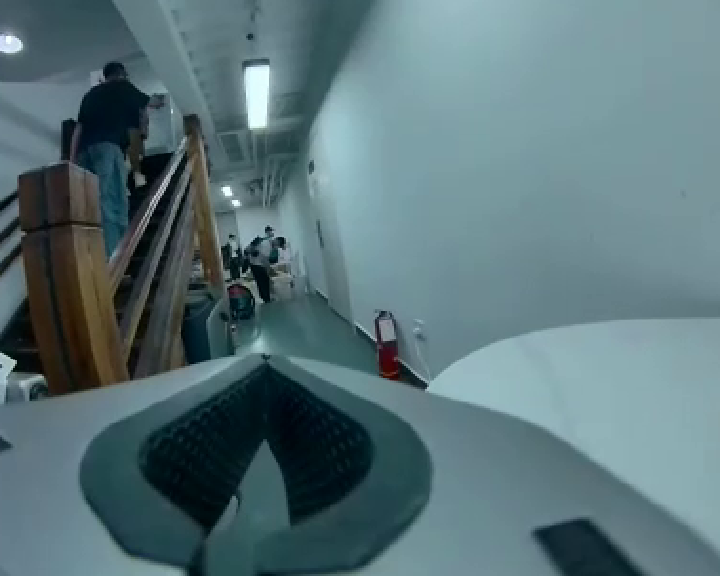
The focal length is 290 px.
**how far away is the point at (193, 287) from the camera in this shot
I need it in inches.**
Looks like 73.8 in.

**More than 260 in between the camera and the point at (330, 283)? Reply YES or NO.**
NO.

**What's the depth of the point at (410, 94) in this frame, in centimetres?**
I'd say 111.9 cm.

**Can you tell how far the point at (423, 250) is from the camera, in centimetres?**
143.8 cm or so.

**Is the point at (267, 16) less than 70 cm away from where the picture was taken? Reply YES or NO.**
NO.

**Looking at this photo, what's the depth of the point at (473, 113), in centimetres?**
Roughly 86.1 cm from the viewpoint.

